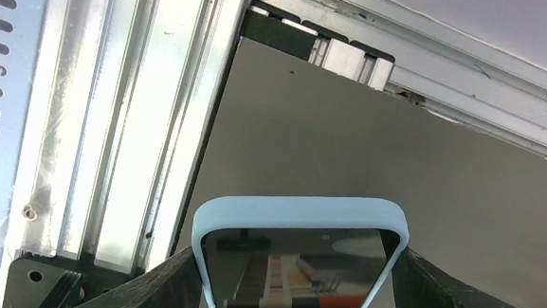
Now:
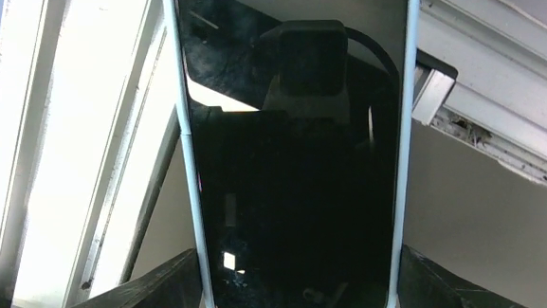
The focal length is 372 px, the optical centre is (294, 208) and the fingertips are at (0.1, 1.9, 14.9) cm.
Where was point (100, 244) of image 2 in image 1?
[159, 200]
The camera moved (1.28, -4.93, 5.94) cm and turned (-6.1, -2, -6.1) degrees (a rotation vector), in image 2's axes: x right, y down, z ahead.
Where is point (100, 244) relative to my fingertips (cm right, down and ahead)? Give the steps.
Same point in image 1: (159, 200)
Lens distortion: small
Corrected for the turn = (159, 200) rotated by (6.1, 2, 6.1) degrees = (176, 147)
Shift in y = 147 − 244 = -97 px
Pixels from centre = 147 − 208 = -61 px
Depth = (focal length × move down − pixels from centre × move ahead) ÷ shift = (372 × (-4.93) − (-61) × 5.94) ÷ (-97) = (-1833.96 − (-362.34)) ÷ (-97) = -1471.62 ÷ (-97) = 15.2 cm
Right of the camera = (x − centre x) × depth ÷ focal length = (100 − 294) × 15.2 ÷ 372 = -7.9 cm
Down from the camera = (y − centre y) × depth ÷ focal length = (244 − 208) × 15.2 ÷ 372 = 1.5 cm
From the fingertips = (right, down, depth) − fingertips = (-7.9, 1.5, 15.2) − (0.1, 1.9, 14.9) = (-8.0, -0.4, 0.3) cm
Between the fingers? no
